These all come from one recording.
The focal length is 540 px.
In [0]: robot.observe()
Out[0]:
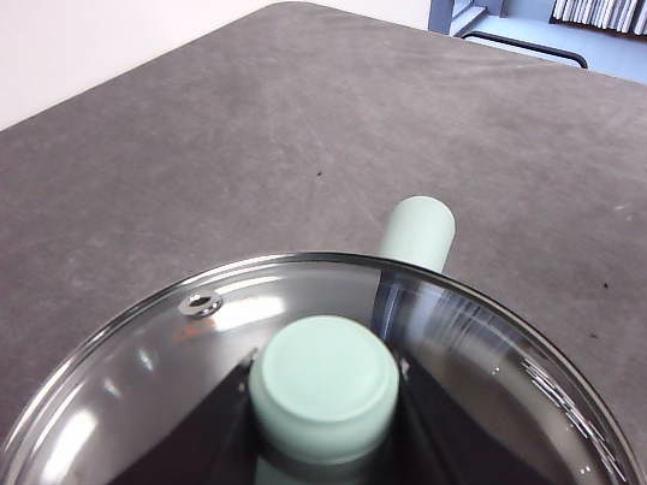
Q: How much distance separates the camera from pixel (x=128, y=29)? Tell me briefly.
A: Close to 61.1 centimetres.
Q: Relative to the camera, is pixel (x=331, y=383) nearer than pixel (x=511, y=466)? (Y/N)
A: N
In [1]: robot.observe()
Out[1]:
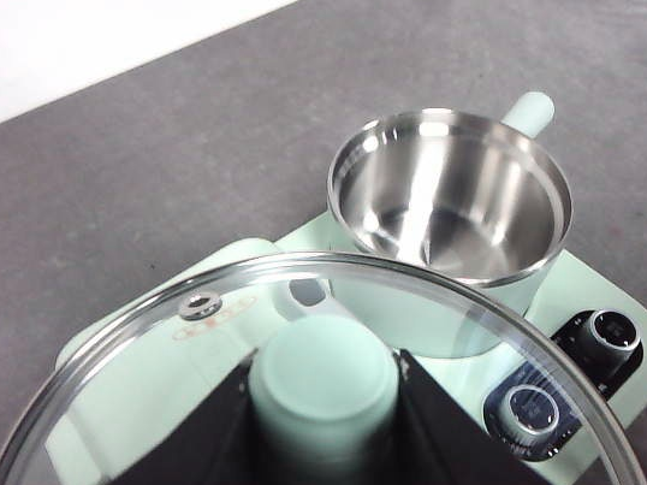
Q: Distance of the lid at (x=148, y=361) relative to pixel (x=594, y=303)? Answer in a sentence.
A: The distance is about 34.9 centimetres.
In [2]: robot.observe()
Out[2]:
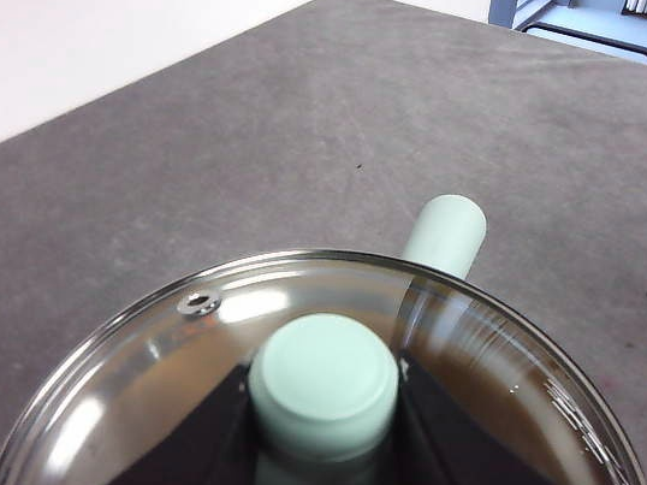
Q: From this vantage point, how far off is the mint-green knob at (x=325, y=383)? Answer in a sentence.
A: It's roughly 10.7 centimetres from the lens.
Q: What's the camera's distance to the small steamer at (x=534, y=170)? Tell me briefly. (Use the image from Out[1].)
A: 38.0 centimetres or so.
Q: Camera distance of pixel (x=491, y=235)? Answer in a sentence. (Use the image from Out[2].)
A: I'd say 42.1 centimetres.
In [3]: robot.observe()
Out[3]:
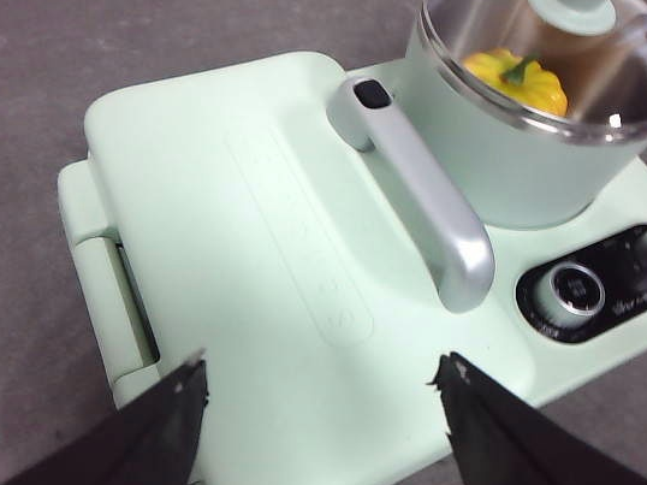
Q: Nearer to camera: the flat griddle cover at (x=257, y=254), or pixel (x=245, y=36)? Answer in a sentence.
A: The flat griddle cover at (x=257, y=254) is in front.
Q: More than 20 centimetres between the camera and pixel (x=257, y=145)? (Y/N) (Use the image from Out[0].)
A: Y
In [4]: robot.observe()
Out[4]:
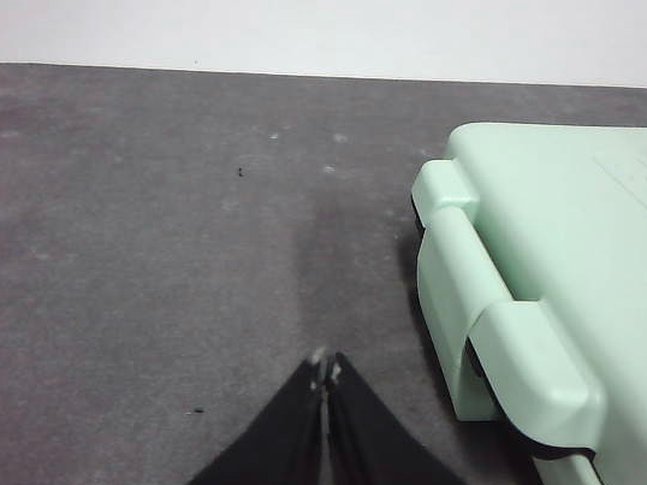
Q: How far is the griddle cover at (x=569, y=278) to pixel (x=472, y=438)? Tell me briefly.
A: Looks like 8.8 centimetres.
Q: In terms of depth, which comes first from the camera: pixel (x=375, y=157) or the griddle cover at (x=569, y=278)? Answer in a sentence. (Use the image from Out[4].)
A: That would be the griddle cover at (x=569, y=278).
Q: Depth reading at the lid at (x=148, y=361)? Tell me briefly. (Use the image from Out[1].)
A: About 16.0 centimetres from the camera.
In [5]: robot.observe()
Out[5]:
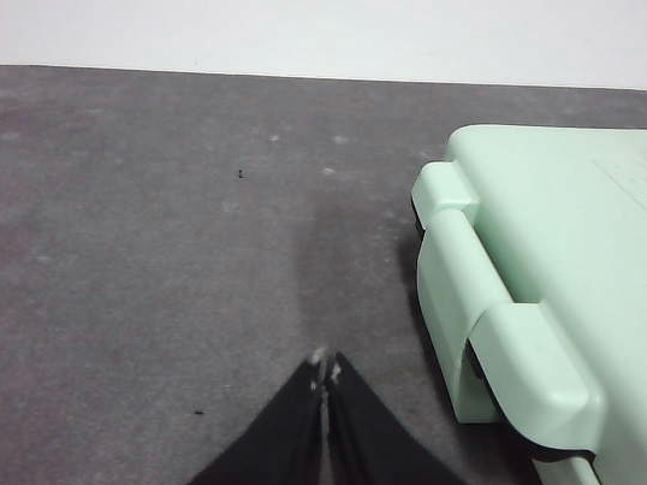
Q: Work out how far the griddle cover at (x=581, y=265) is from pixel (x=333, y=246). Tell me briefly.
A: About 18.2 centimetres, straight-line.
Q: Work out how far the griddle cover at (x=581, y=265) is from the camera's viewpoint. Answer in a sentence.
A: The griddle cover at (x=581, y=265) sits about 21.4 centimetres away.
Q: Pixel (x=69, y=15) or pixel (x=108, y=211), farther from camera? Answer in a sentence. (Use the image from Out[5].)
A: My answer is pixel (x=69, y=15).
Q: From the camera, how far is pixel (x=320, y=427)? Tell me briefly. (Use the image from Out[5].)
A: Close to 10.6 centimetres.
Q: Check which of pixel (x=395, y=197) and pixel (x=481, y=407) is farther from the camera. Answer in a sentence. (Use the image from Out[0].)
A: I'd go with pixel (x=395, y=197).
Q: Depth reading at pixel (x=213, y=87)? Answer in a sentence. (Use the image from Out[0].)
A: It's roughly 60.7 centimetres from the lens.
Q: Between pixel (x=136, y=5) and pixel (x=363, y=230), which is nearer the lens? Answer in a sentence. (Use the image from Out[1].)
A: Pixel (x=363, y=230) is in front.
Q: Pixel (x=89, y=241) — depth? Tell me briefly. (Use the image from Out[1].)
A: Estimated at 50.6 centimetres.
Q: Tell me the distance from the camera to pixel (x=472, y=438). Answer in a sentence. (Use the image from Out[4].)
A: The depth is 24.6 centimetres.
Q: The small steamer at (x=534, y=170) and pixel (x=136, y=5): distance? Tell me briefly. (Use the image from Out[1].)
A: 49.7 centimetres or so.
